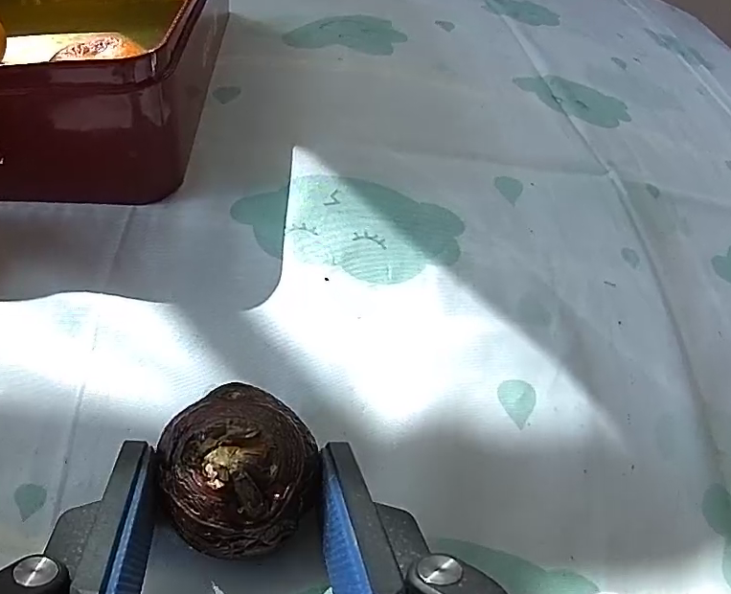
Going straight from the spot at (60, 369) to the bench at pixel (527, 283) covers 0.138 meters.
The camera depth at the spot at (551, 593) is 0.119 meters.
distance from the spot at (500, 496) to the spot at (473, 187) is roughly 0.115 meters
The 3D distance between the spot at (337, 34) and the spot at (551, 593) comes to 0.261 meters.
From the viewpoint of this photo, the bench at pixel (527, 283) is 0.182 meters away.
The spot at (20, 121) lies at roughly 0.147 meters from the camera.
The spot at (500, 496) sits 0.133 meters from the camera.
Measured from the camera, the closer of the spot at (473, 187) and the spot at (337, 34) is the spot at (473, 187).
